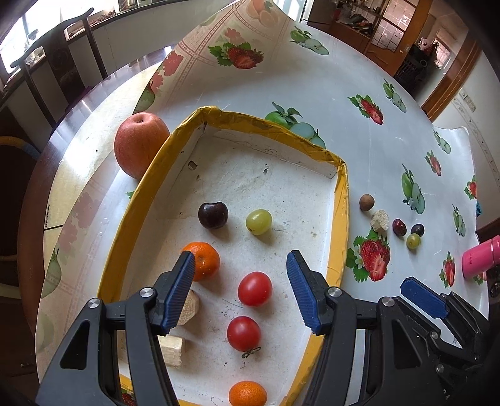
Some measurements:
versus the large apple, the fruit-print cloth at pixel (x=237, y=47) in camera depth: farther
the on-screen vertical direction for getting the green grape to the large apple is up
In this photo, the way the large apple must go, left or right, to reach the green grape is right.
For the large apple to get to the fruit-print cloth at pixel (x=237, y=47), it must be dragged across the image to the right.
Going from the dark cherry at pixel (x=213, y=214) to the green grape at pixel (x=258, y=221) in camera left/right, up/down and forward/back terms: 4.2 centimetres to the right, 0.7 centimetres down and 0.2 centimetres forward.
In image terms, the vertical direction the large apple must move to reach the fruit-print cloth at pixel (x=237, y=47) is up.
